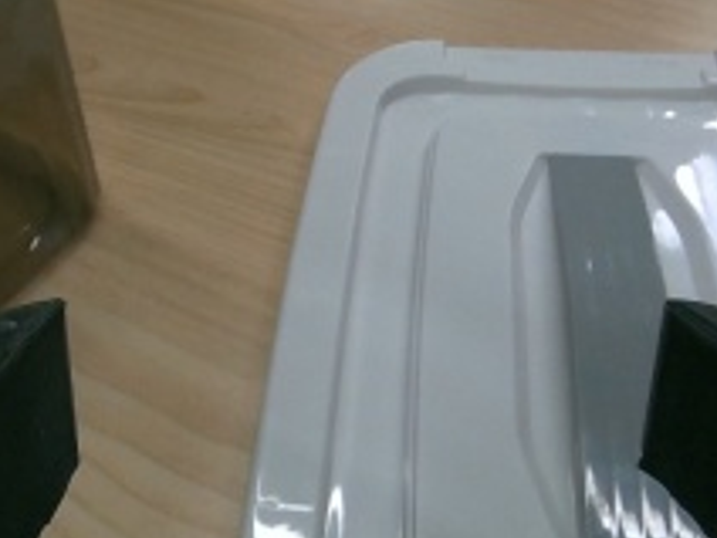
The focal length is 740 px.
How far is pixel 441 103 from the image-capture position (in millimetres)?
256

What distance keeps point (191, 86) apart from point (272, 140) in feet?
0.15

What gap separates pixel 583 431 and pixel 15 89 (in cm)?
15.9

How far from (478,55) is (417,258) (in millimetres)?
95

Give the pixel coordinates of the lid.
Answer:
(431,309)

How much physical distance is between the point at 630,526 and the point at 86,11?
28.2 cm

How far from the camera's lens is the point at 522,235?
0.21 m

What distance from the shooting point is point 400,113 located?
0.25m

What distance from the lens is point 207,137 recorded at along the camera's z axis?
255 mm

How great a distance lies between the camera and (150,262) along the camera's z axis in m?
0.22

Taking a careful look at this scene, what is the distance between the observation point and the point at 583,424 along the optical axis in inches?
6.83

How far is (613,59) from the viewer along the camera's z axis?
0.867ft

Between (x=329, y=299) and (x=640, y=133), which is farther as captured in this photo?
(x=640, y=133)

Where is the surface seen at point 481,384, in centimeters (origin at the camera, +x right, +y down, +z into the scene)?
(3.0, 2.8, 18.2)

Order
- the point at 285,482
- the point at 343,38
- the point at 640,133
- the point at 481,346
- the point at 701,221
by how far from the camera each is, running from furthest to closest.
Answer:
the point at 343,38, the point at 640,133, the point at 701,221, the point at 481,346, the point at 285,482

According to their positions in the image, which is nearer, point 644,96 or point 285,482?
point 285,482

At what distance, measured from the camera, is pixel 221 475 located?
176mm

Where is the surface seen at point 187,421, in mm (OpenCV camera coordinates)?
(-44, 39, 186)
